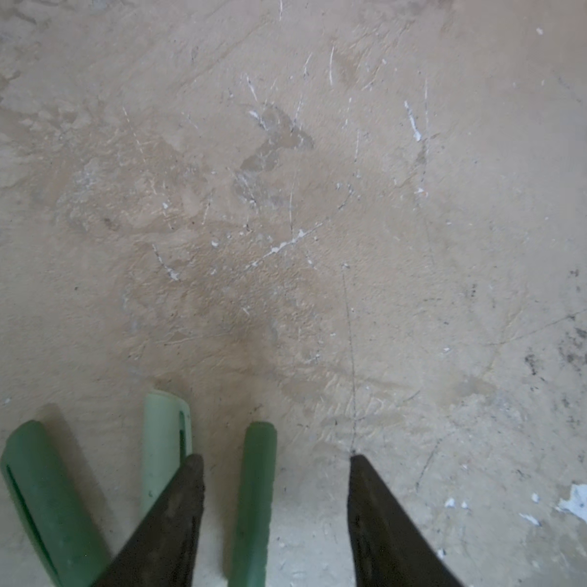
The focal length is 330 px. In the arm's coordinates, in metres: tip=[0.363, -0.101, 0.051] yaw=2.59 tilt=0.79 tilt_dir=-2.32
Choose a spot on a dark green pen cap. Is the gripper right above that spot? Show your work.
Dark green pen cap: at (255, 498)
Spot straight below the gripper: (257, 463)
Error right in the picture ~ 0.000 m
Error up in the picture ~ -0.011 m
Picture right, in the arm's axes = (cos(yaw), sin(yaw)) = (cos(2.59), sin(2.59)) = (-0.852, 0.524)
Picture up, in the arm's axes = (-sin(yaw), cos(yaw)) = (-0.524, -0.852)
Move = error right * picture right + error up * picture up = 0.000 * (-0.852, 0.524) + (-0.011) * (-0.524, -0.852) = (0.006, 0.009) m
Target = tip + move = (0.363, -0.101) + (0.006, 0.009) = (0.369, -0.092) m
Distance to move = sqrt(0.006**2 + 0.009**2) = 0.011 m
Lined up (within 0.02 m)? 0.011 < 0.02, so yes
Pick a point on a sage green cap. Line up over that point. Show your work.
Sage green cap: at (164, 447)
Spot straight below the gripper: (257, 463)
Error right in the picture ~ -0.034 m
Error up in the picture ~ 0.006 m
Picture right, in the arm's axes = (cos(yaw), sin(yaw)) = (cos(2.59), sin(2.59)) = (-0.852, 0.524)
Picture up, in the arm's axes = (-sin(yaw), cos(yaw)) = (-0.524, -0.852)
Move = error right * picture right + error up * picture up = -0.034 * (-0.852, 0.524) + 0.006 * (-0.524, -0.852) = (0.026, -0.023) m
Target = tip + move = (0.363, -0.101) + (0.026, -0.023) = (0.389, -0.124) m
Distance to move = sqrt(0.026**2 + (-0.023)**2) = 0.035 m
Lined up to begin with (within 0.02 m)? 0.035 >= 0.02, so no
